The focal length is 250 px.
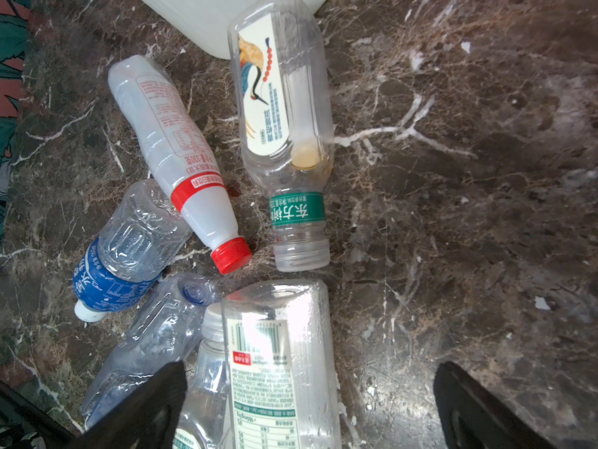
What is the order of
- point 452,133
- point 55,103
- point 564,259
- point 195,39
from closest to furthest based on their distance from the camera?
point 564,259, point 452,133, point 195,39, point 55,103

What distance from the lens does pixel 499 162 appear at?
0.152 m

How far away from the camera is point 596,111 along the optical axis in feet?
0.440

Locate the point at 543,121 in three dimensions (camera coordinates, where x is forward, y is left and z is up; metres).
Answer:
(0.144, -0.144, 0.057)

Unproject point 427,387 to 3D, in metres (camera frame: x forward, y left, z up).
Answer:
(0.158, -0.083, -0.098)

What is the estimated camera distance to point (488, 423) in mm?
63

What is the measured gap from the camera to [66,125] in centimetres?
41.3

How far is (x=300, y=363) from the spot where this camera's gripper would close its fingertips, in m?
0.041

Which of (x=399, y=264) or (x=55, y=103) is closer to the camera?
(x=399, y=264)

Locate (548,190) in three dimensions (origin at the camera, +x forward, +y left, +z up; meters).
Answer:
(0.140, -0.144, 0.018)

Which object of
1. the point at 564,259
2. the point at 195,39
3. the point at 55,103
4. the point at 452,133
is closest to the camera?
the point at 564,259

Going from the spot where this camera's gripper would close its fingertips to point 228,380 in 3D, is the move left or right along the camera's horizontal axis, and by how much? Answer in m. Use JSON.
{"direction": "left", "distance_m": 0.044}

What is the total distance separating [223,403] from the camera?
17.5 cm

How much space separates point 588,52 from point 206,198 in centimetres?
26.0

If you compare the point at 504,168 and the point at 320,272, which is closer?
the point at 504,168

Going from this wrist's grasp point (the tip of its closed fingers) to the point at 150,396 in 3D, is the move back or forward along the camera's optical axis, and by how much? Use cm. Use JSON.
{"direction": "back", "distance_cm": 1.8}

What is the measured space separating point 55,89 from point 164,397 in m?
0.574

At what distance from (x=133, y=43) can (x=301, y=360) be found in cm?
42.4

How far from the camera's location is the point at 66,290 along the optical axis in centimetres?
36.8

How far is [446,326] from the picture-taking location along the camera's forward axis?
0.513 ft

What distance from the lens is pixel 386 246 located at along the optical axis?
178mm

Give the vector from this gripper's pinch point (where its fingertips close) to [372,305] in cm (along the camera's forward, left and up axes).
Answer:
(8.4, -4.9, -0.2)

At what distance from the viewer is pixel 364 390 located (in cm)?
17.5

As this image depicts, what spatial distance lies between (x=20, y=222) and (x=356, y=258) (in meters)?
0.593

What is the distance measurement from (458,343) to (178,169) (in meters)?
0.235

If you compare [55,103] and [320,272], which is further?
[55,103]

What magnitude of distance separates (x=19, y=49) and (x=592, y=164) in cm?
89.3
